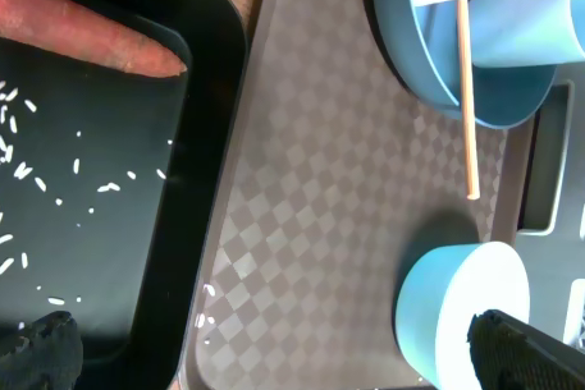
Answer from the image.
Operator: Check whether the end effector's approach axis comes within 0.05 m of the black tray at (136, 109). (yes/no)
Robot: No
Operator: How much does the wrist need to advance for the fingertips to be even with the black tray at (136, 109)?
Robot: 12 cm
